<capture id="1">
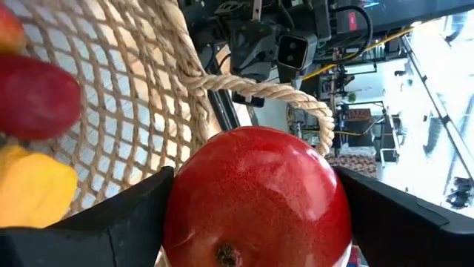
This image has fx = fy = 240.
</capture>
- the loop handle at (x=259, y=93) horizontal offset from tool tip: 0.6 cm right
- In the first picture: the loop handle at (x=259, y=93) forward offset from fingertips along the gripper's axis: 7.6 cm
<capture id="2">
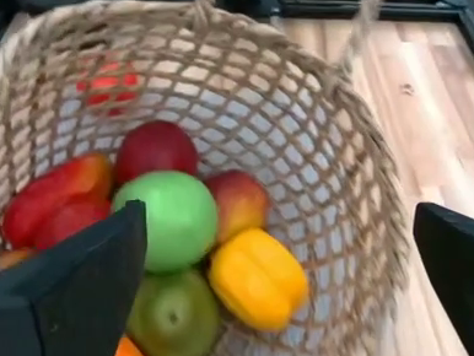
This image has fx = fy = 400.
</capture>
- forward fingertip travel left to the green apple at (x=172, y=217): 15.7 cm
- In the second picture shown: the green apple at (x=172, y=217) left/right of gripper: left
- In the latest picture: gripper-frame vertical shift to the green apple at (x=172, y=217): 9.3 cm down
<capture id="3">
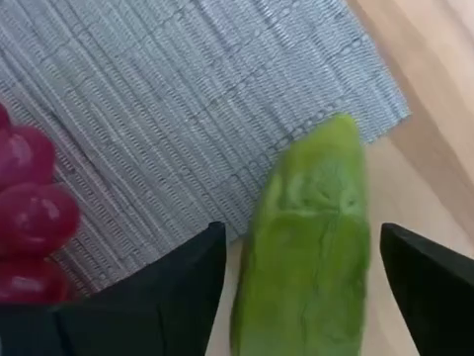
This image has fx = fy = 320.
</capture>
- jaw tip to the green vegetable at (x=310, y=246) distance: 1.5 cm
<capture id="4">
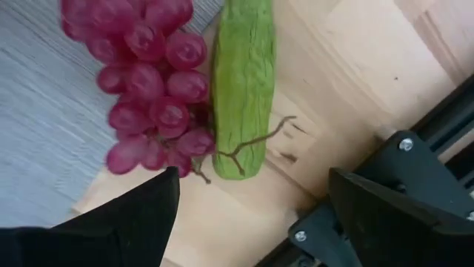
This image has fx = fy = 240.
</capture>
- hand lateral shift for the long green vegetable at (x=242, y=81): 0.7 cm left
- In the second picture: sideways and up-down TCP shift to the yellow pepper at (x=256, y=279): 0.6 cm left and 14.6 cm down
